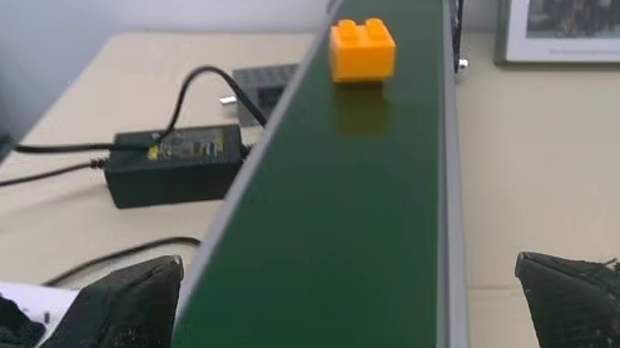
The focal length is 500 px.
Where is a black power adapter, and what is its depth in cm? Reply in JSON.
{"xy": [194, 164], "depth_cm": 33.5}
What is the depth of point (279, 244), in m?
0.194
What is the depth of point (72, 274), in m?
0.304
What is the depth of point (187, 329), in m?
0.163
